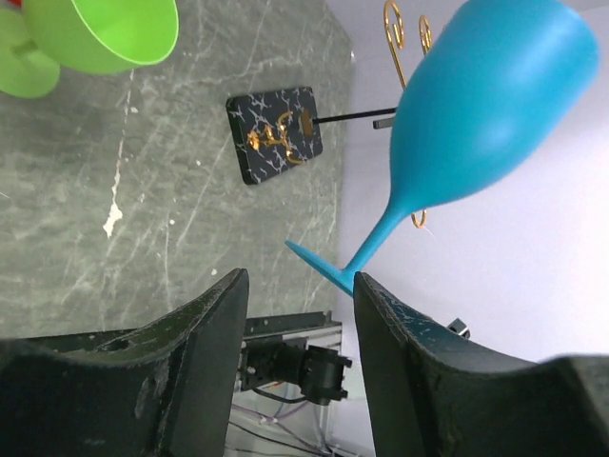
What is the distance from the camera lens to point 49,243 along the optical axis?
358mm

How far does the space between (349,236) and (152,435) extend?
35.64 inches

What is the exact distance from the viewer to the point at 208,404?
0.098m

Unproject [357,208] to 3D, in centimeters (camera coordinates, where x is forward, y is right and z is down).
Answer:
(96.2, 13.8, -5.7)

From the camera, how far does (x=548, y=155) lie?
0.758 meters

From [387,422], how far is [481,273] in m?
0.783

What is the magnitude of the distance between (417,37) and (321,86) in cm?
29.8

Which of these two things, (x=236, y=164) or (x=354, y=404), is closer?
(x=236, y=164)

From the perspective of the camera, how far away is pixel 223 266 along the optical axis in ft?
1.872

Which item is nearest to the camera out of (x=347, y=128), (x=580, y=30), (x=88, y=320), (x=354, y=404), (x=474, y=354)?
(x=474, y=354)

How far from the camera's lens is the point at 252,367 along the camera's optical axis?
62.0 centimetres

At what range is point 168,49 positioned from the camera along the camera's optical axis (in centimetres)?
27.7

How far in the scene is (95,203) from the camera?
396 mm

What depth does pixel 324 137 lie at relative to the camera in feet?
2.798

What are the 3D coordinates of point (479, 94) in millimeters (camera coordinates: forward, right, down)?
(174, 83, -64)

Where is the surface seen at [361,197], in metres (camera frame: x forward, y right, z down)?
(0.962, 0.148, -0.086)

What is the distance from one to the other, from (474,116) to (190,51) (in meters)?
0.448

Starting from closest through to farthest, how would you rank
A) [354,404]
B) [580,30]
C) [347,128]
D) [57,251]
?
[580,30] → [57,251] → [354,404] → [347,128]

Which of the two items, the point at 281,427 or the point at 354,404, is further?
the point at 354,404

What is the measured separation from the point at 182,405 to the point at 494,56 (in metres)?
0.191

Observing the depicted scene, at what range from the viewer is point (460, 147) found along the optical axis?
0.180 metres

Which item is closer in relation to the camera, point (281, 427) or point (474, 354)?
point (474, 354)
